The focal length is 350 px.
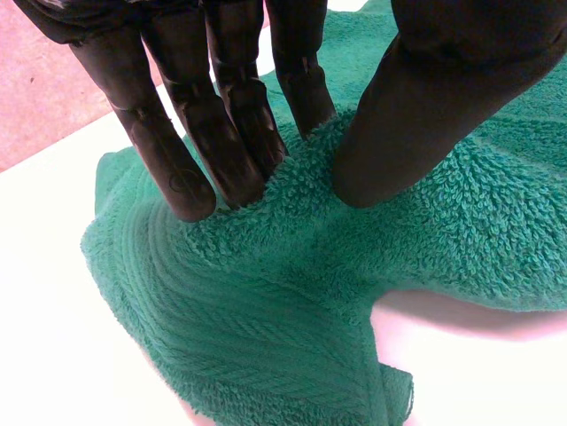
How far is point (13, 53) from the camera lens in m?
0.538

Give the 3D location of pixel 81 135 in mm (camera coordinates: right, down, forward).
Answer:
(-350, -140, 598)

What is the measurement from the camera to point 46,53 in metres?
0.560

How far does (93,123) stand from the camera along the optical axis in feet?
2.031

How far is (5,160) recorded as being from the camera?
0.581 m

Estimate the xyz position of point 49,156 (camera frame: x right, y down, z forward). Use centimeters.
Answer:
(-38.7, -9.8, 56.8)

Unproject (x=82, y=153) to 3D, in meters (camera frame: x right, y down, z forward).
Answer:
(-0.320, -0.100, 0.548)

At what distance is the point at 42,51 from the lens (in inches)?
21.89

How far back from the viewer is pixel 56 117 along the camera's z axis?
598 millimetres

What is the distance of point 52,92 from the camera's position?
0.583 meters

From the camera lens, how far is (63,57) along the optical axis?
0.573 metres

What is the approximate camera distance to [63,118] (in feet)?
1.982
